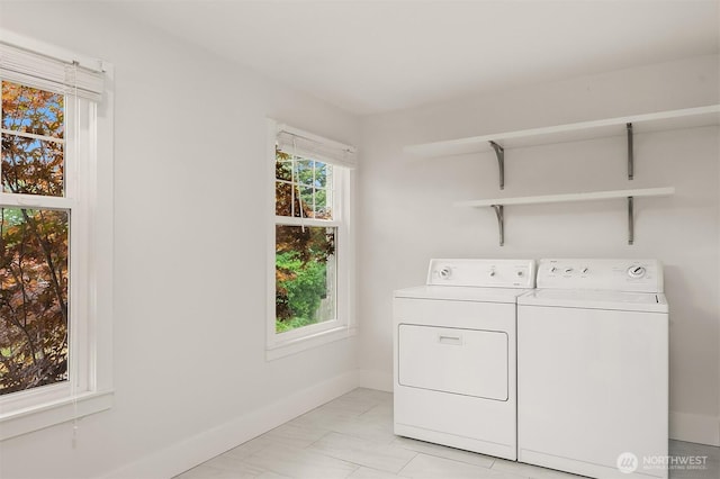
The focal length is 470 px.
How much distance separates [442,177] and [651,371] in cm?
185

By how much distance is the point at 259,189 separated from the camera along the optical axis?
284cm

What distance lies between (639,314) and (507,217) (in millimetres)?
1184

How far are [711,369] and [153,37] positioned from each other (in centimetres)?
343

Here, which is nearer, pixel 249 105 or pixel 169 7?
pixel 169 7

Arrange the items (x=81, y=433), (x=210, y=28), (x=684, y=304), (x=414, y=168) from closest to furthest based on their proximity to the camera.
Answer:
(x=81, y=433), (x=210, y=28), (x=684, y=304), (x=414, y=168)

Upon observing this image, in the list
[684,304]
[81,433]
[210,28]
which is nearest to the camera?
[81,433]

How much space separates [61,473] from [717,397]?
3.26 metres

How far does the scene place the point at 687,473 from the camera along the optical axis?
2281 mm

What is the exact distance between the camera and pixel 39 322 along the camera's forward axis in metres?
1.90

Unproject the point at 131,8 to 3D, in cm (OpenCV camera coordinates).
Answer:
(-101, -102, 208)

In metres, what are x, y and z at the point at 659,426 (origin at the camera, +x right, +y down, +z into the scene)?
(1.34, 0.84, 2.11)

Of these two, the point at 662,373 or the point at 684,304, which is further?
the point at 684,304

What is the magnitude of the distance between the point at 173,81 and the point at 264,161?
0.70m

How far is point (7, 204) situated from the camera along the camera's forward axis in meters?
1.76

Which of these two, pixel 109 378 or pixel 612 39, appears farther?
pixel 612 39

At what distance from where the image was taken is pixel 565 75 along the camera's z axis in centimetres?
296

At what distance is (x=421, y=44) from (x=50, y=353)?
225cm

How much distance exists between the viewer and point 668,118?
245 cm

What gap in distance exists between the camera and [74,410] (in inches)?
74.5

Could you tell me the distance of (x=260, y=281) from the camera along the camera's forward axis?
2.85m

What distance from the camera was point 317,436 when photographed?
2.77 m

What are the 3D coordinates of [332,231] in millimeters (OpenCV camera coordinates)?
(-212, -65, 3637)
